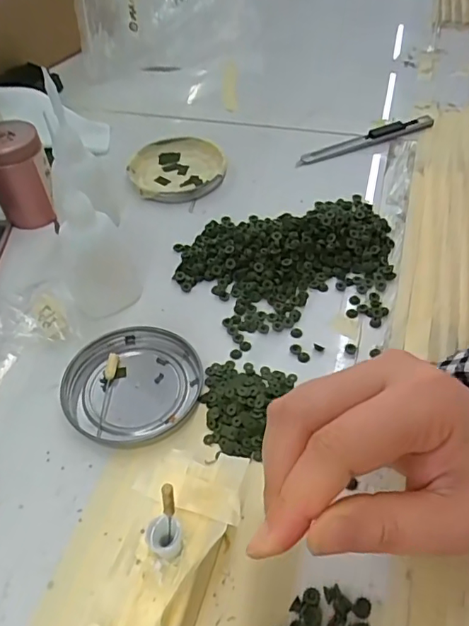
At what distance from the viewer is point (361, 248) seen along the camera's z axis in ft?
1.20

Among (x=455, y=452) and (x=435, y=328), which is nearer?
(x=455, y=452)

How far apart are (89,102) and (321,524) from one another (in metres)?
0.53

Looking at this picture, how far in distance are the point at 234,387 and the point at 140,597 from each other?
4.90 inches

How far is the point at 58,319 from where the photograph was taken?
1.110 feet

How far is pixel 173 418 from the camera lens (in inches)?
11.51

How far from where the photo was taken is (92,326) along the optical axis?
33.4 centimetres

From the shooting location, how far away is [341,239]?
0.37 m

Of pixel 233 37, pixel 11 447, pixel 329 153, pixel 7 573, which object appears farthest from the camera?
pixel 233 37

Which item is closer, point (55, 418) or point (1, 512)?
point (1, 512)

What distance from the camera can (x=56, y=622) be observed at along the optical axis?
225 mm

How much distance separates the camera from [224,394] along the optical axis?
0.30m

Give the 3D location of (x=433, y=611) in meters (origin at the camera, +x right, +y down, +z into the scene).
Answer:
(0.088, 0.132, 0.220)

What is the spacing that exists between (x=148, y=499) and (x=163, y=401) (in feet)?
0.26

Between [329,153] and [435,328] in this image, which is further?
[329,153]

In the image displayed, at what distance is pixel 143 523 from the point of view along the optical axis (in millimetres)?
222

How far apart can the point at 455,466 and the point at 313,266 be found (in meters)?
0.20

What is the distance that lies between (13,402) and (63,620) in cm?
13.0

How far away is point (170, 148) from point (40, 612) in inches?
14.61

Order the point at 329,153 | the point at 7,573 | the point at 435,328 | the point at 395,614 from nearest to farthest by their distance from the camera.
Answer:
the point at 395,614 → the point at 7,573 → the point at 435,328 → the point at 329,153

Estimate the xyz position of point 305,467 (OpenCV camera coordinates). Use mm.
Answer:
(23, 51, 169)

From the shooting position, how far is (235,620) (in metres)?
0.22

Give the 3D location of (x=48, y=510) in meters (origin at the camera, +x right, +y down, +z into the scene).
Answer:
(-0.094, 0.100, 0.261)
